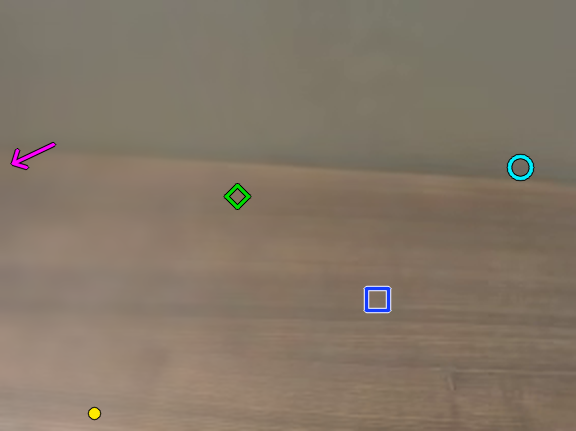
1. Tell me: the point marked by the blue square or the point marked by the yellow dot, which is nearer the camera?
Comparing the point marked by the blue square with the point marked by the yellow dot, the nearer to the camera is the point marked by the yellow dot.
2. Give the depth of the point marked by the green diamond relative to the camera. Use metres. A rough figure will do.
The distance from the camera to the point marked by the green diamond is 0.57 m.
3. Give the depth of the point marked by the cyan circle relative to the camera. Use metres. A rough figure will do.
The distance between the lens and the point marked by the cyan circle is 0.63 m.
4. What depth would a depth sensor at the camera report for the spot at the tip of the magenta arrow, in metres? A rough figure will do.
The spot at the tip of the magenta arrow sits 0.61 m from the camera.
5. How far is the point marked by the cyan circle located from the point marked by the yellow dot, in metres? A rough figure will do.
Measured in 3D, the distance from the point marked by the cyan circle to the point marked by the yellow dot is 0.46 m.
